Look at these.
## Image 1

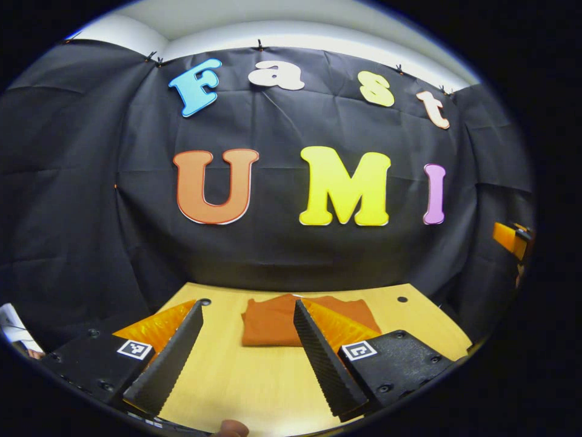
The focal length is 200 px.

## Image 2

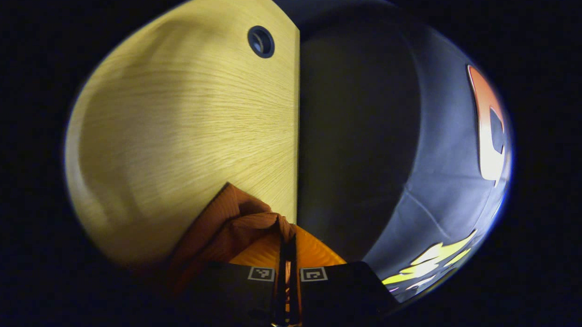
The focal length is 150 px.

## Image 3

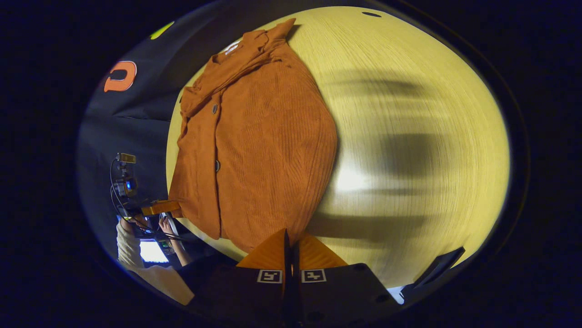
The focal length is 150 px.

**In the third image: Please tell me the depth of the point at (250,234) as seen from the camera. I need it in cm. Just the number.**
18.7

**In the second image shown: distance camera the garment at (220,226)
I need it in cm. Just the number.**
8.2

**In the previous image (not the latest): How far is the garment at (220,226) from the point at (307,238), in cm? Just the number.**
6.8

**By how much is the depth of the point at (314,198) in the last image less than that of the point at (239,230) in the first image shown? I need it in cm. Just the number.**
52.6

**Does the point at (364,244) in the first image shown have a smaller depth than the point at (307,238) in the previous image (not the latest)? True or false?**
False.

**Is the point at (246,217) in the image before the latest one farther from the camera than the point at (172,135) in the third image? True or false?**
False.

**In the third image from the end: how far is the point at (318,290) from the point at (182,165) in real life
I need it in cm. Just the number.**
77.9

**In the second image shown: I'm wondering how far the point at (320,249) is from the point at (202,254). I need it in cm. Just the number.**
8.0

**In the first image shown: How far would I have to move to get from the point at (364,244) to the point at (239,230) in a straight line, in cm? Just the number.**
47.9

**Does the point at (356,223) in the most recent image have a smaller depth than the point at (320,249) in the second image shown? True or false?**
False.

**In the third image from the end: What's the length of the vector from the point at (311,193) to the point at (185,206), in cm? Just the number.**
45.8

